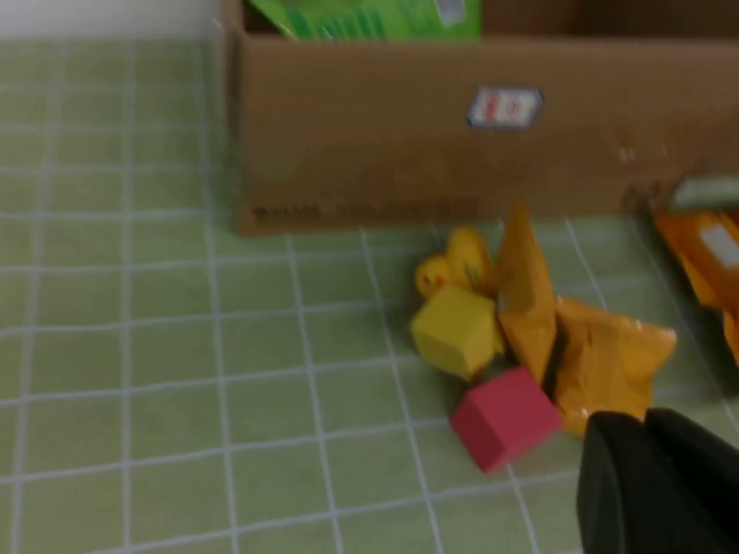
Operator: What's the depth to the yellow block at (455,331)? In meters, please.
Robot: around 0.38m
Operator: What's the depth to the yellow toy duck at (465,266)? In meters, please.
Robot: around 0.42m
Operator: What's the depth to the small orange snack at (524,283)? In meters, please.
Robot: around 0.38m
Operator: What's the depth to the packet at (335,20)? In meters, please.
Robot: around 0.40m
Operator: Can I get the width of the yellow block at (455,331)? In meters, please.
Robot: around 0.05m
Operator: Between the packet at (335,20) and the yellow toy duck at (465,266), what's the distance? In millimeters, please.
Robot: around 162mm
